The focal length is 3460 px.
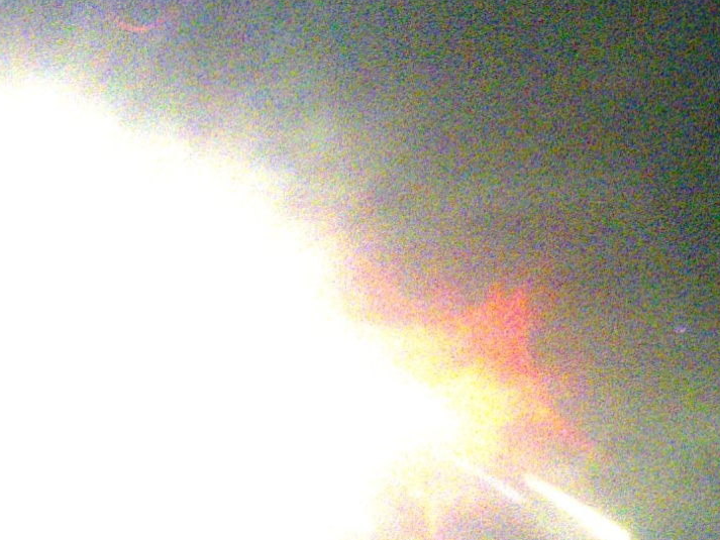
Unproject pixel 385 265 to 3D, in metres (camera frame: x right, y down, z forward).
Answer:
(0.18, -0.02, 23.61)

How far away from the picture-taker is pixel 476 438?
77.7ft

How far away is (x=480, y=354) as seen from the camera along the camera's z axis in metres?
23.5

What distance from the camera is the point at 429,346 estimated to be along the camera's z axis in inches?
931

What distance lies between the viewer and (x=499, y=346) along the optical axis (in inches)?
926

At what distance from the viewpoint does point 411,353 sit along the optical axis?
2363 centimetres

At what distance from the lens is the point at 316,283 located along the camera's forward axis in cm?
2362

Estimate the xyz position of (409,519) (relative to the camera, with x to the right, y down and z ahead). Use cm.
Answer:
(34, 169, 2359)

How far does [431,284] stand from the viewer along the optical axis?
23.6m

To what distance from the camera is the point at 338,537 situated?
23555 millimetres

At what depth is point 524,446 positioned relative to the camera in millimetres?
23572

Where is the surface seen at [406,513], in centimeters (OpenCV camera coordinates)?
(32, 165, 2357)
